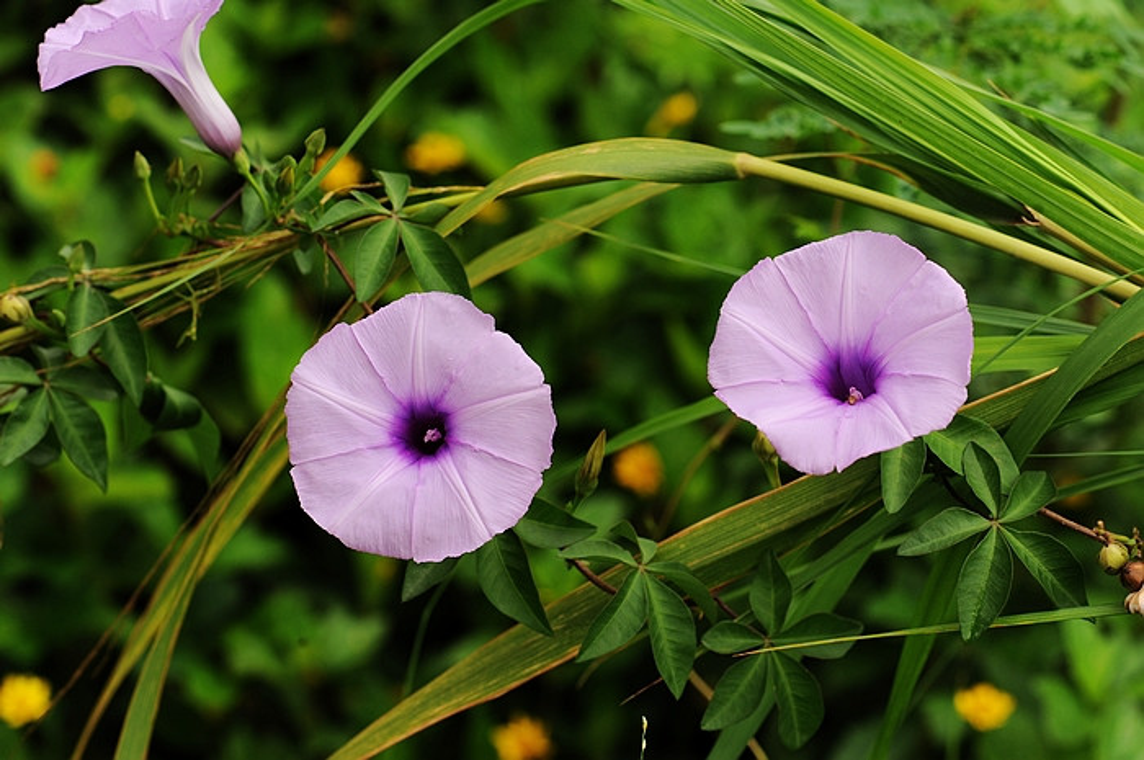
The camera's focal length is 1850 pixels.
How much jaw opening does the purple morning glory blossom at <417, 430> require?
The breadth of the purple morning glory blossom at <417, 430> is about 0.070 m.

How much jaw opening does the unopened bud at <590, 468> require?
The breadth of the unopened bud at <590, 468> is about 0.005 m.

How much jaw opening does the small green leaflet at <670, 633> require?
The breadth of the small green leaflet at <670, 633> is about 0.012 m.

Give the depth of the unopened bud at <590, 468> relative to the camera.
Along the camera's viewing axis, the unopened bud at <590, 468> is 0.526 m out.

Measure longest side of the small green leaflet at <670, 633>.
Lengthwise, the small green leaflet at <670, 633> comes in at around 0.033 m.

